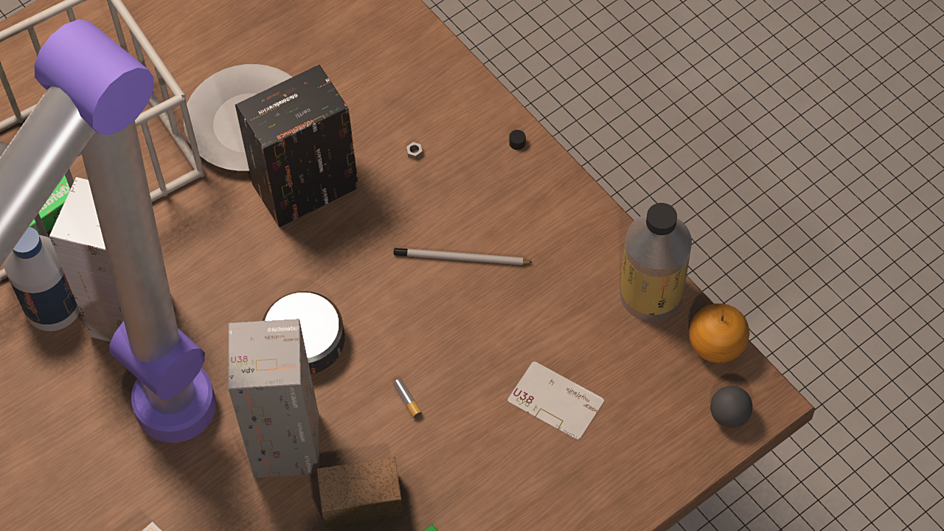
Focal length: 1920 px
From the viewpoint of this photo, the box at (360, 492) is 1.89 m away.
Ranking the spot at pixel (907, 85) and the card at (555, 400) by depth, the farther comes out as the spot at pixel (907, 85).
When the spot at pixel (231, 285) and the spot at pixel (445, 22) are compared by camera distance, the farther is the spot at pixel (445, 22).
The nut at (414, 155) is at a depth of 2.12 m.
